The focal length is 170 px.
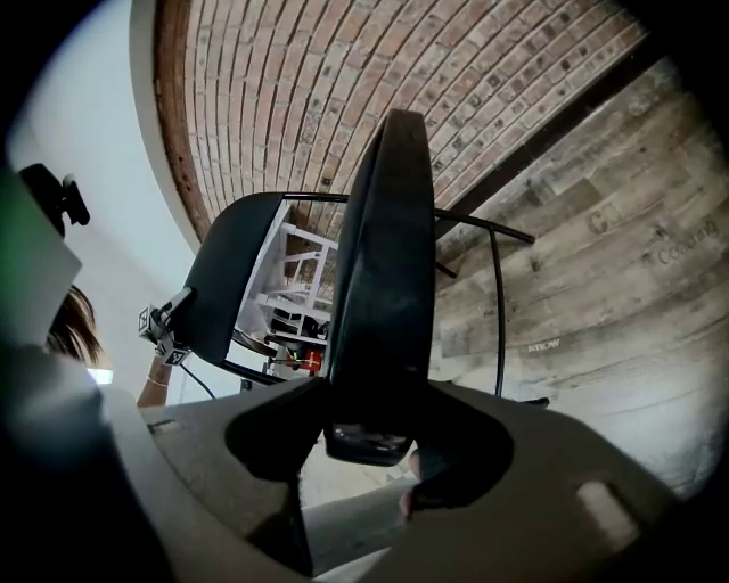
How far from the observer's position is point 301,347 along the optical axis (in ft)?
4.921

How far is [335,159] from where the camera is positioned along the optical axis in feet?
1.781

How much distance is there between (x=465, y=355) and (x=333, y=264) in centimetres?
94.1

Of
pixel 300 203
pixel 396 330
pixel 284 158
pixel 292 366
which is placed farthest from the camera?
pixel 292 366

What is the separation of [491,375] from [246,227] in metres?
0.784

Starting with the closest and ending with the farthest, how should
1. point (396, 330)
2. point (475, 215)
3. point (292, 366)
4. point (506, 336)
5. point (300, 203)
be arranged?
point (396, 330) < point (506, 336) < point (475, 215) < point (300, 203) < point (292, 366)

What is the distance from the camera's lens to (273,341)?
1439 millimetres

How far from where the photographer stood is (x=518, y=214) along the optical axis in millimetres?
448

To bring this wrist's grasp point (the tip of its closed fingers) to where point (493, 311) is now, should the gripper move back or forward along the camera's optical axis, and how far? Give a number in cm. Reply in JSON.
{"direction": "forward", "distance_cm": 37.2}

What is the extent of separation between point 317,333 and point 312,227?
3.735 ft

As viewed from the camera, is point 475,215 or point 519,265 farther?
point 475,215

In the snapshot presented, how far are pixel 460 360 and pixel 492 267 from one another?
1.129 ft

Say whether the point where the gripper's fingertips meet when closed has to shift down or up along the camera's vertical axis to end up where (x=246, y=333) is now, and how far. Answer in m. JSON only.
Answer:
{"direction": "down", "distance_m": 0.106}

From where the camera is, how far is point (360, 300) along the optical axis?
0.083 metres

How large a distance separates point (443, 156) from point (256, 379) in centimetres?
84.7

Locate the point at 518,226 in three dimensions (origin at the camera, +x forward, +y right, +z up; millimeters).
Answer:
(445, 501, 216)

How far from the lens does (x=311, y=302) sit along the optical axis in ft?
2.086

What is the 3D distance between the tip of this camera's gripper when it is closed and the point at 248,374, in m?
0.333

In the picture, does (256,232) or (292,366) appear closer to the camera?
(256,232)

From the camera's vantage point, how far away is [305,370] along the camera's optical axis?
2.498 meters

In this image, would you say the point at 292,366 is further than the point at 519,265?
Yes

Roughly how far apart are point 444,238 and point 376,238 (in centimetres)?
82.4

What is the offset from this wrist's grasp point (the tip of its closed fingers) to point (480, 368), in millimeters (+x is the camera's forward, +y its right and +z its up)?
(357, 362, -192)

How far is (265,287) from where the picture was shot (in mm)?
716

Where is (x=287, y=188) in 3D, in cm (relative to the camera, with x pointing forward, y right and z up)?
(65.7, -35.3, 45.2)

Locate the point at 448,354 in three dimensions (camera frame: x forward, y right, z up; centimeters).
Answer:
(59.6, 30.4, -24.1)

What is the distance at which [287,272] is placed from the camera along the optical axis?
4.207ft
